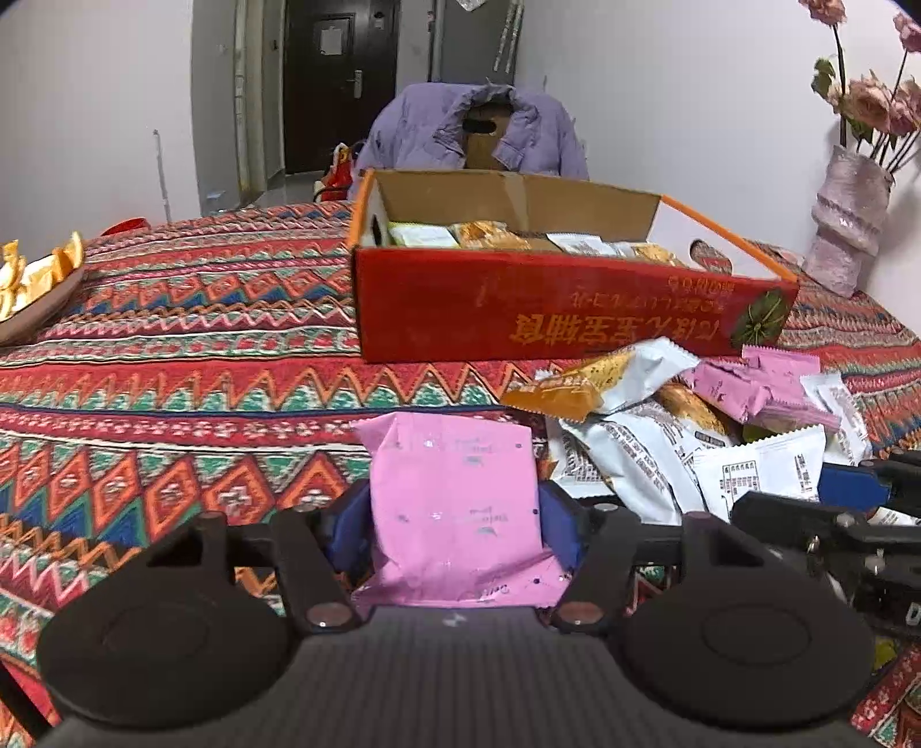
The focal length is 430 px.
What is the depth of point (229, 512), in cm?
15.5
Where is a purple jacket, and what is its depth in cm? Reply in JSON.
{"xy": [413, 129], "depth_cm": 96.2}
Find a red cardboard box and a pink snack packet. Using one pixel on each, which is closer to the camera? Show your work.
Red cardboard box: pixel (553, 311), depth ≈ 23.3 cm
Pink snack packet: pixel (455, 495), depth ≈ 13.5 cm
Depths: 13.5 < 23.3
Closer to the camera: pink snack packet
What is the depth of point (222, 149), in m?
2.333
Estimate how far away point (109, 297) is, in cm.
29.3
